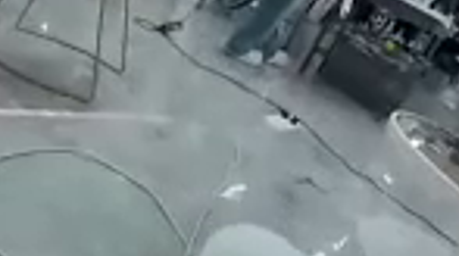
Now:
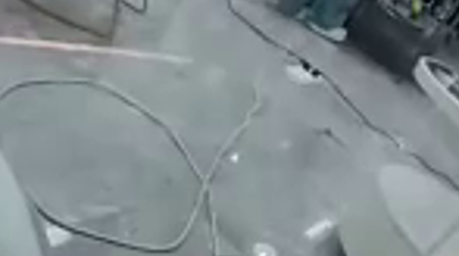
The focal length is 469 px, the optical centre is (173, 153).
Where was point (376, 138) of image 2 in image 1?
[356, 182]
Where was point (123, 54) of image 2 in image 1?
[103, 117]
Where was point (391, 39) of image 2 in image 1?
[368, 77]
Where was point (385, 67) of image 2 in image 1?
[362, 105]
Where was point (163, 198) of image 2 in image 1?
out of view
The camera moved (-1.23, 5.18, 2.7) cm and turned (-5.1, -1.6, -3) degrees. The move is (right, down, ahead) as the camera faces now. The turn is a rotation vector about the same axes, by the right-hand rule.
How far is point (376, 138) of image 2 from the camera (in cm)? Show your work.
Match in image 1: (356, 182)
Lens distortion: too large to triangulate
Depth by eye ≈ 177.1 cm
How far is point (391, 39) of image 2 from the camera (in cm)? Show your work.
Match in image 1: (368, 77)
Lens distortion: too large to triangulate
Depth by eye ≈ 298.6 cm
